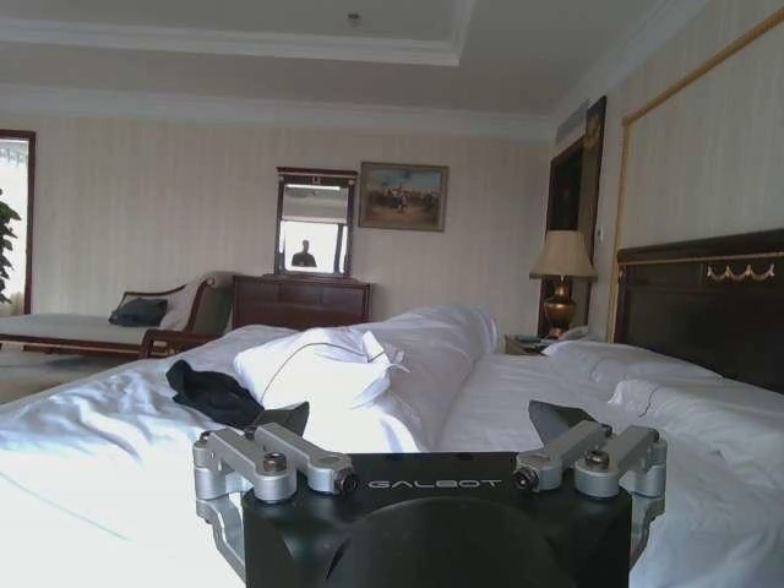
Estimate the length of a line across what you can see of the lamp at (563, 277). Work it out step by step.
Real span ≈ 56.2 cm
Edge pixels: (550, 232), (574, 314)
Apparent span = √((574 − 550)² + (314 − 232)²) = 85 px
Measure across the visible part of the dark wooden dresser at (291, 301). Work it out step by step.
Real span ≈ 114.0 cm
Edge pixels: (234, 300), (369, 303)
Apparent span = √((369 − 234)² + (303 − 300)²) = 135 px
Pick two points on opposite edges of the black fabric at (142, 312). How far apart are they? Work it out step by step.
Real span ≈ 41.0 cm
Edge pixels: (114, 312), (165, 312)
Apparent span = 165 − 114 = 51 px
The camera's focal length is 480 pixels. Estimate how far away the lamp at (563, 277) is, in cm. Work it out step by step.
Distance = focal length × real span ÷ apparent span = 480 × 56.2 ÷ 85 = 317.4 cm
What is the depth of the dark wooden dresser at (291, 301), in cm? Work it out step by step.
Distance = focal length × real span ÷ apparent span = 480 × 114.0 ÷ 135 = 405.3 cm
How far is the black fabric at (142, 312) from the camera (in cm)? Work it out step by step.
Distance = focal length × real span ÷ apparent span = 480 × 41.0 ÷ 51 = 385.9 cm
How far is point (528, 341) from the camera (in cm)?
310.0
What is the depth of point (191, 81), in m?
4.054
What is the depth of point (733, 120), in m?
1.919
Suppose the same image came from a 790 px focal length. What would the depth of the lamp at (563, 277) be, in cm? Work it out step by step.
Distance = focal length × real span ÷ apparent span = 790 × 56.2 ÷ 85 = 522.3 cm
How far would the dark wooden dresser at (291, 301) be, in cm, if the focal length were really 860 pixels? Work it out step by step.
Distance = focal length × real span ÷ apparent span = 860 × 114.0 ÷ 135 = 726.2 cm
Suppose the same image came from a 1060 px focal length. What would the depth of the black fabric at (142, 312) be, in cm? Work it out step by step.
Distance = focal length × real span ÷ apparent span = 1060 × 41.0 ÷ 51 = 852.2 cm
